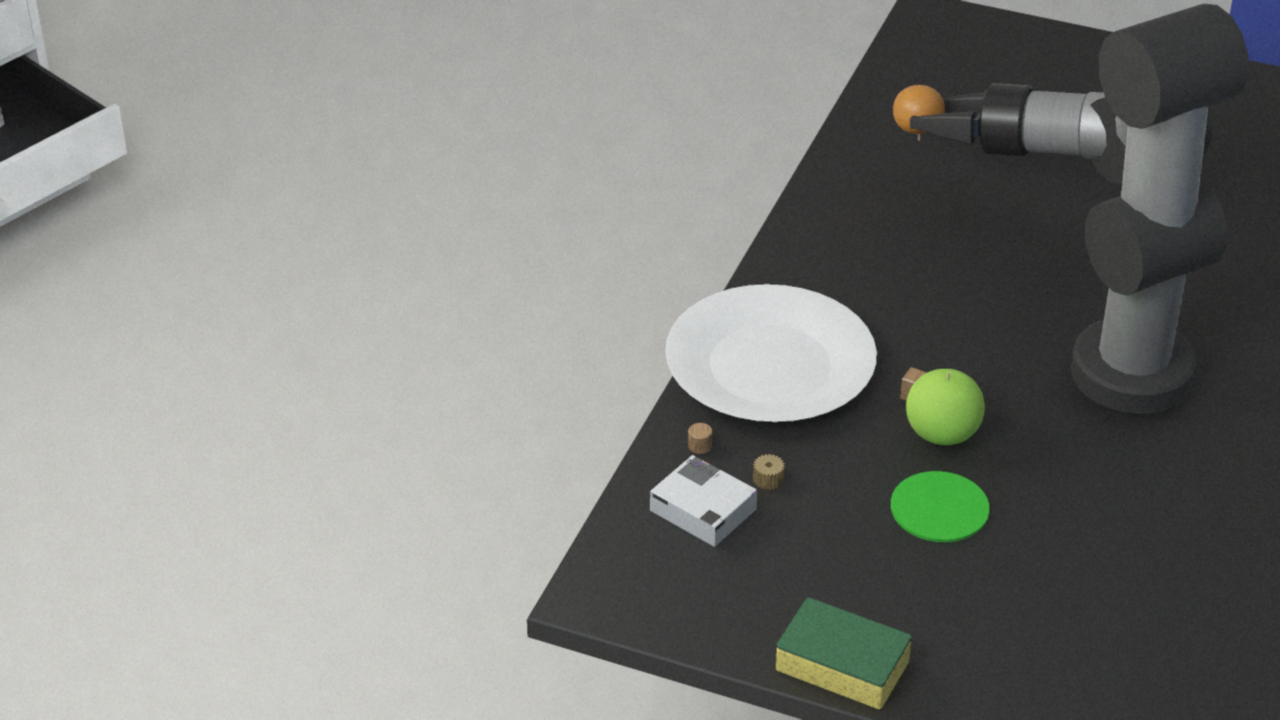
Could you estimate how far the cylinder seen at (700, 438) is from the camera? Around 2.58 m.
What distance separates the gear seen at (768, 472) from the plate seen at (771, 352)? Around 0.21 m.
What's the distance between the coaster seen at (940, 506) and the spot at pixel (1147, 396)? Around 0.28 m.
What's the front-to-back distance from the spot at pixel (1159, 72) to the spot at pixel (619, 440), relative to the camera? Around 1.13 m.
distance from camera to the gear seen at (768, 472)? Around 2.54 m.
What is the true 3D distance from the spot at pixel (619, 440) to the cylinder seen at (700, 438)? Around 0.93 m.
